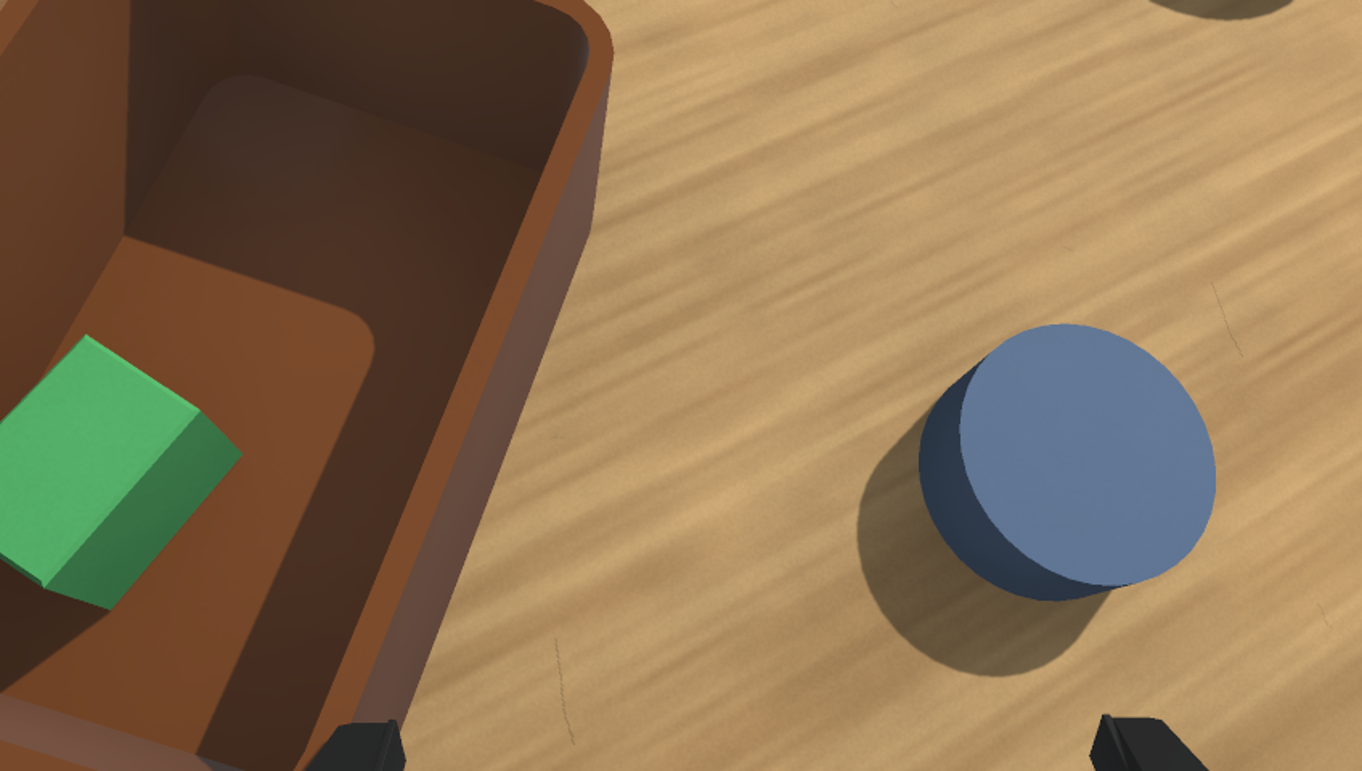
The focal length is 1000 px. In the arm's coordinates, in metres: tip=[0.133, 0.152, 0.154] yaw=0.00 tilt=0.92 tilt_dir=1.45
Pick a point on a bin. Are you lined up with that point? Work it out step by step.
Bin: pixel (299, 322)
Going straight down, the gripper lands at: (677, 739)
Offset right in the picture ≈ -0.074 m
Offset up in the picture ≈ 0.077 m
Picture right, in the arm's axes = (cos(yaw), sin(yaw)) = (cos(0.00), sin(0.00)) = (1.000, 0.000)
Picture up, in the arm's axes = (-sin(yaw), cos(yaw)) = (0.000, 1.000)
Move = offset right × picture right + offset up × picture up = -0.074 × (1.000, 0.000) + 0.077 × (0.000, 1.000) = (-0.074, 0.077) m
Target = tip + move = (0.133, 0.152) + (-0.074, 0.077) = (0.059, 0.229) m
Length of the move = √((-0.074)² + 0.077²) = 0.107 m
Lined up (within 0.02 m)? 0.107 ≥ 0.02, so no
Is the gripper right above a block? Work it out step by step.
Block: pixel (101, 474)
Going straight down, the gripper lands at: (677, 739)
Offset right in the picture ≈ -0.093 m
Offset up in the picture ≈ 0.039 m
Picture right, in the arm's axes = (cos(yaw), sin(yaw)) = (cos(0.00), sin(0.00)) = (1.000, 0.000)
Picture up, in the arm's axes = (-sin(yaw), cos(yaw)) = (0.000, 1.000)
Move = offset right × picture right + offset up × picture up = -0.093 × (1.000, 0.000) + 0.039 × (0.000, 1.000) = (-0.093, 0.039) m
Target = tip + move = (0.133, 0.152) + (-0.093, 0.039) = (0.040, 0.191) m
Length of the move = √((-0.093)² + 0.039²) = 0.101 m
Lined up (within 0.02 m)? 0.101 ≥ 0.02, so no
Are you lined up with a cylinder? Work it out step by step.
Cylinder: pixel (1067, 465)
Going straight down, the gripper lands at: (677, 739)
Offset right in the picture ≈ 0.072 m
Offset up in the picture ≈ 0.048 m
Picture right, in the arm's axes = (cos(yaw), sin(yaw)) = (cos(0.00), sin(0.00)) = (1.000, 0.000)
Picture up, in the arm's axes = (-sin(yaw), cos(yaw)) = (0.000, 1.000)
Move = offset right × picture right + offset up × picture up = 0.072 × (1.000, 0.000) + 0.048 × (0.000, 1.000) = (0.072, 0.048) m
Target = tip + move = (0.133, 0.152) + (0.072, 0.048) = (0.205, 0.200) m
Length of the move = √(0.072² + 0.048²) = 0.087 m
Lined up (within 0.02 m)? 0.087 ≥ 0.02, so no
